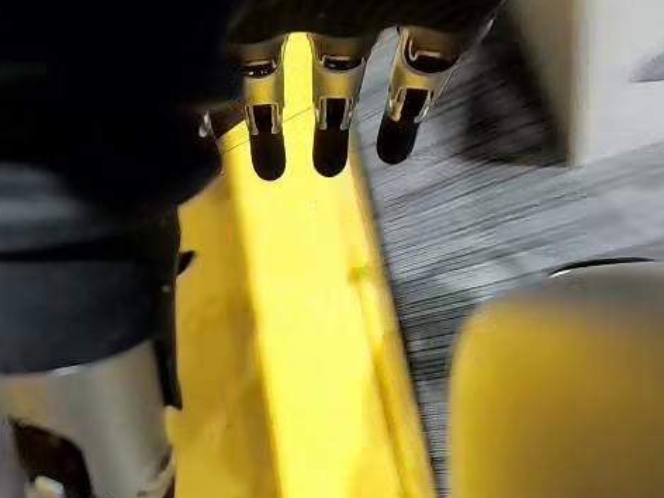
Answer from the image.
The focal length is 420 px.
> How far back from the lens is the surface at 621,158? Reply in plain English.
In camera coordinates, the surface at 621,158 has a depth of 50.2 centimetres.
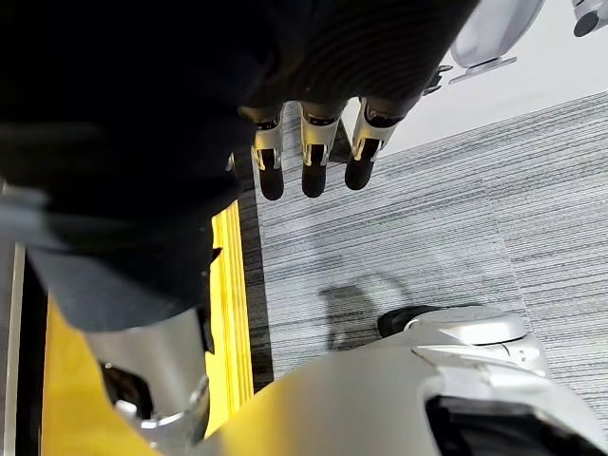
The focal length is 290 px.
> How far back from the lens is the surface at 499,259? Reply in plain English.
In camera coordinates, the surface at 499,259 has a depth of 51.1 centimetres.
